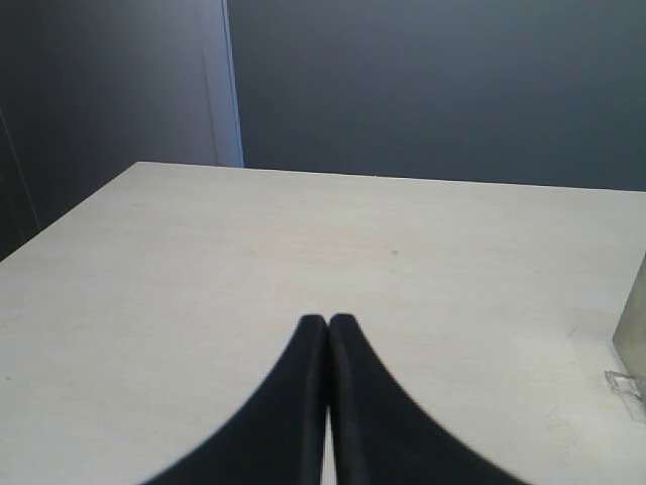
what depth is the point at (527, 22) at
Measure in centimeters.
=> The depth is 85.5 cm.
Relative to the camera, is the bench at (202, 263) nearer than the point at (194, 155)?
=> Yes
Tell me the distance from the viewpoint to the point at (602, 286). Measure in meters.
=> 0.485 m.
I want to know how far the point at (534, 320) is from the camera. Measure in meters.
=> Its depth is about 0.439 m.
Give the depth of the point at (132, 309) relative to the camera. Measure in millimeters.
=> 459 mm, roughly.
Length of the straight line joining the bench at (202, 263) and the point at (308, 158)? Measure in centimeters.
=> I get 56.7 cm.
